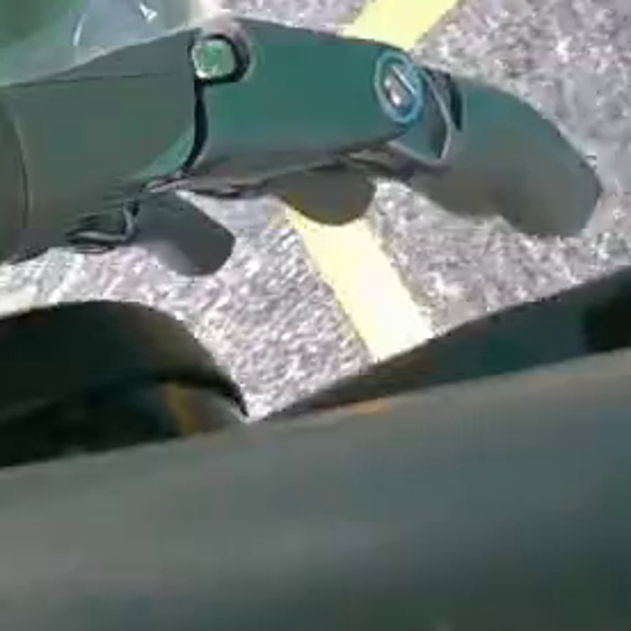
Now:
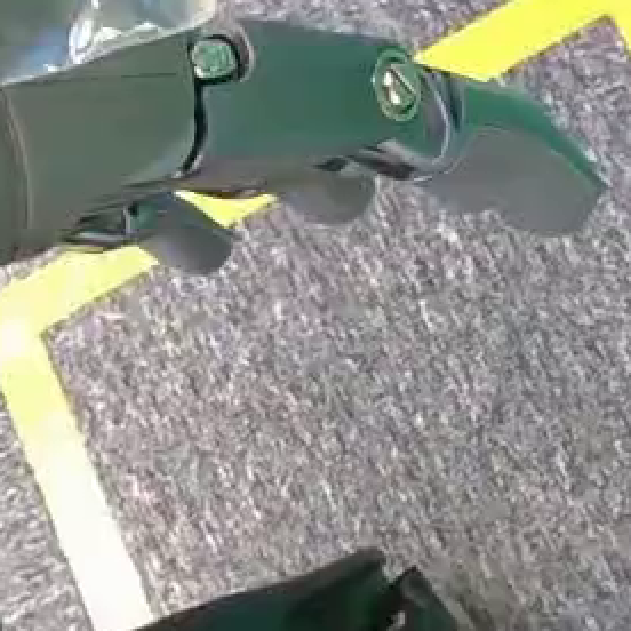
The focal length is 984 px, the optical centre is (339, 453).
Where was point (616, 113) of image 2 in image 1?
out of view
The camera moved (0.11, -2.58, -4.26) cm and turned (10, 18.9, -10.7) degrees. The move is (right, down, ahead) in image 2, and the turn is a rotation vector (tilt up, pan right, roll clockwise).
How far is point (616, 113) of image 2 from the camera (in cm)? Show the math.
Same point in image 1: out of view, so can't triangulate
Depth ~ 62.6 cm
